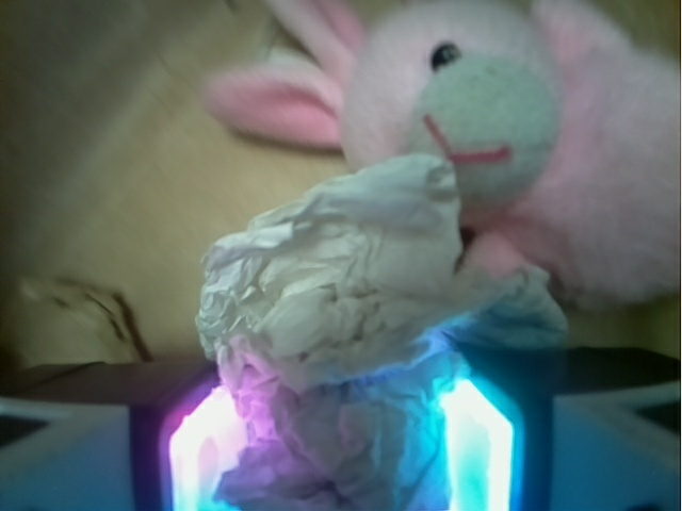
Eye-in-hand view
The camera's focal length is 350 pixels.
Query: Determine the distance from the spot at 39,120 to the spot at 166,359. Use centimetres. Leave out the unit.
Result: 6.2
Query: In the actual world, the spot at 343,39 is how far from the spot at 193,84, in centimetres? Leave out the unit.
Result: 3.8
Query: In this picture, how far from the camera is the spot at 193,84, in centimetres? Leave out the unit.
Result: 8.1
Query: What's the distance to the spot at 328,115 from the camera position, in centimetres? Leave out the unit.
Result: 6.8
